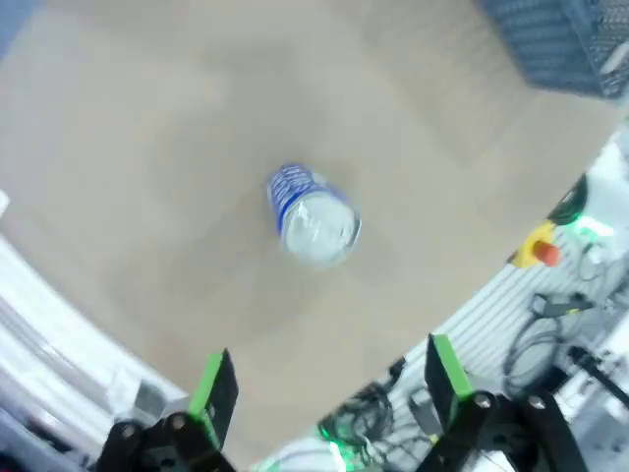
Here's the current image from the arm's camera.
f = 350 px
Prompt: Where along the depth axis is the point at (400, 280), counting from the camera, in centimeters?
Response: 40.7 cm

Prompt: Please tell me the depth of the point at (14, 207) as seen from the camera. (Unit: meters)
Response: 0.276 m

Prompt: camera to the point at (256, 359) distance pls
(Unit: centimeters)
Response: 40.6 cm

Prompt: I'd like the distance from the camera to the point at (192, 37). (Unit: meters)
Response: 0.264 m

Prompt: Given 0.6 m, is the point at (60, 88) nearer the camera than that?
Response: yes

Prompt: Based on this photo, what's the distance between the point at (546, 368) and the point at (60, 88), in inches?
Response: 43.5 in

